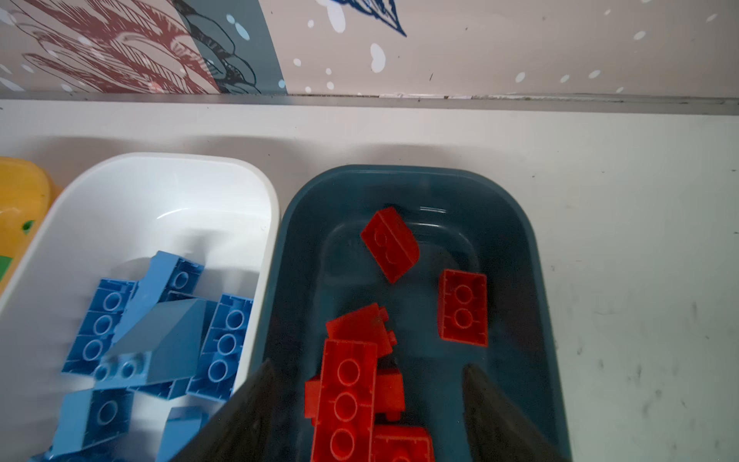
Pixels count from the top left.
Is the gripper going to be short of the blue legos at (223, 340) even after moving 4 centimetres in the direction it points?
yes
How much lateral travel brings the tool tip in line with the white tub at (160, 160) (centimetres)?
15.4 left
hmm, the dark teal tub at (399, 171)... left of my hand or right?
right
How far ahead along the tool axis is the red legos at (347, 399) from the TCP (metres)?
0.029
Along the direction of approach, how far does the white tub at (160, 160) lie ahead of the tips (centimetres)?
13.5
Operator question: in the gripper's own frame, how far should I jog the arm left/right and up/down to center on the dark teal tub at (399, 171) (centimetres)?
2.4 right / 3.8 up
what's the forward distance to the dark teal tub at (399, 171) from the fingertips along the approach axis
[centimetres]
11.7
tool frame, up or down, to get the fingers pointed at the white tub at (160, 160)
up
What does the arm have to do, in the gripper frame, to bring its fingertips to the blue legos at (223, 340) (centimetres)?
10.4 left / 6.8 down / 7.4 forward
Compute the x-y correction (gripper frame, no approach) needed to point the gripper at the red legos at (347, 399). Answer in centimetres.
1.0 left / 6.1 down
